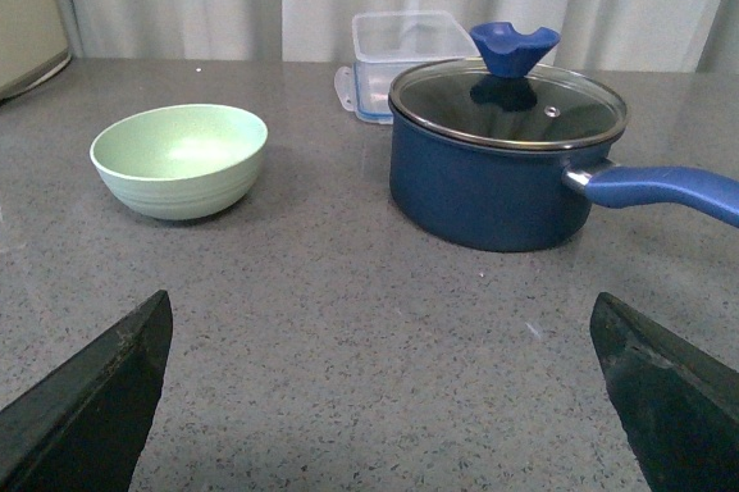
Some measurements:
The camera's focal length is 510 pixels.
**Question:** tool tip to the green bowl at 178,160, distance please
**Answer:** Roughly 37.5 cm

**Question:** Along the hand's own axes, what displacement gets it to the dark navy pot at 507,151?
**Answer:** Right by 9.7 cm, down by 6.2 cm, forward by 19.9 cm

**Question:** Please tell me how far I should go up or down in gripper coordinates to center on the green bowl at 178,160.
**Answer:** Down by 13.1 cm

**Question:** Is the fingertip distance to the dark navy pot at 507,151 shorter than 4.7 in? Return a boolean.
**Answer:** False

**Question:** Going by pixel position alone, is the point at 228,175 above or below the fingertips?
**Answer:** Above

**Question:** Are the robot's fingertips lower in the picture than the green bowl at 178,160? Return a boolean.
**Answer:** True

